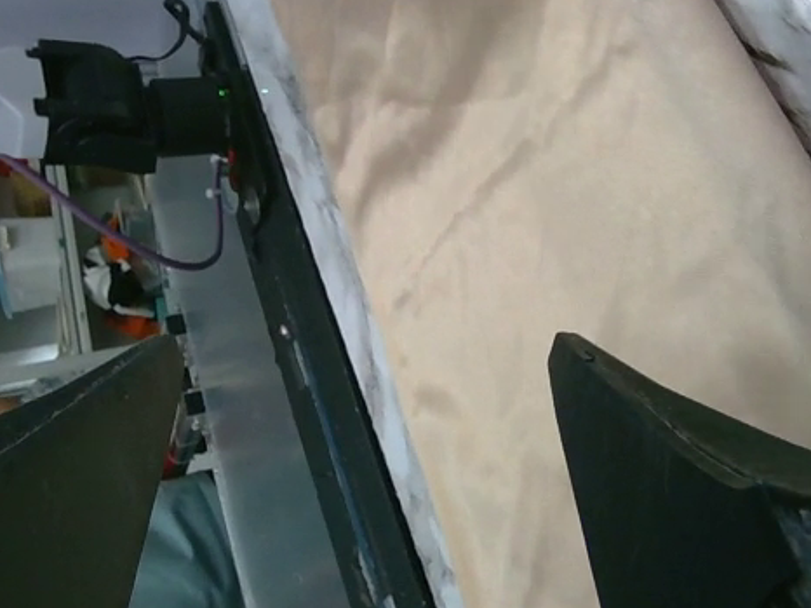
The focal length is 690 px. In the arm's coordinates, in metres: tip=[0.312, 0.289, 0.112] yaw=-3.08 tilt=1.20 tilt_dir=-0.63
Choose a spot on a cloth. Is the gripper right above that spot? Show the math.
Cloth: at (563, 152)
Going straight down, the gripper lands at: (669, 290)
Gap right in the image ≈ -0.045 m
Gap up in the image ≈ 0.035 m
Image right, in the arm's axes = (cos(yaw), sin(yaw)) = (cos(-3.08), sin(-3.08)) = (-0.998, -0.062)
Image up, in the arm's axes = (-sin(yaw), cos(yaw)) = (0.062, -0.998)
Move = gap right * image right + gap up * image up = -0.045 * (-0.998, -0.062) + 0.035 * (0.062, -0.998) = (0.047, -0.032) m
Target = tip + move = (0.312, 0.289) + (0.047, -0.032) = (0.359, 0.257) m
Length of the move = sqrt(0.047^2 + (-0.032)^2) = 0.057 m
Lined up (within 0.02 m)? 0.057 >= 0.02, so no
